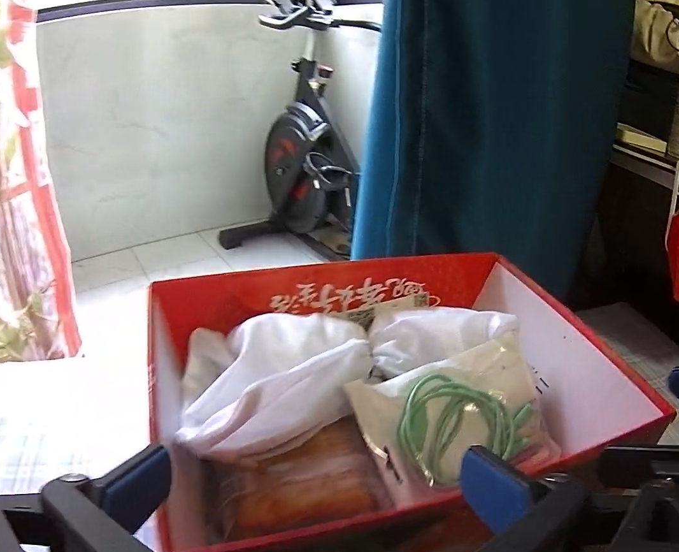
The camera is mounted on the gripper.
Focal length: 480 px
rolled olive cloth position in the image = Not in view.
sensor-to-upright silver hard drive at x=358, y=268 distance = Not in the image.
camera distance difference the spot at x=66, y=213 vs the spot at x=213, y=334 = 52 inches.
